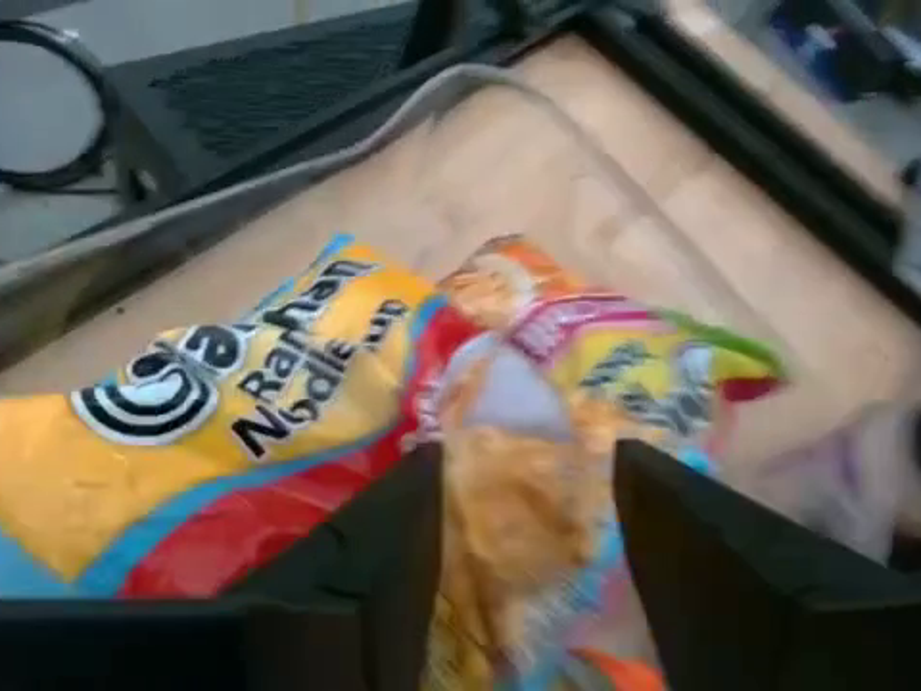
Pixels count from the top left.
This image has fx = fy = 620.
**Question:** Give the fingertip-relative position of the blue-and-yellow ramen packet at (213, 423), gripper frame.
**Answer:** 0.058 m to the left, 0.003 m up and 0.009 m forward, gripper frame.

**Question:** Determine if the end effector, advanced 0.01 m along its pointing direction, would still be short of the orange packet at (509, 478). Write 1 for yes and 0 for no.
**Answer:** 1

**Question:** The orange packet at (509, 478), left or right of the fingertips, and how much?
**Answer:** 0.001 m to the left to line up with the orange packet at (509, 478).

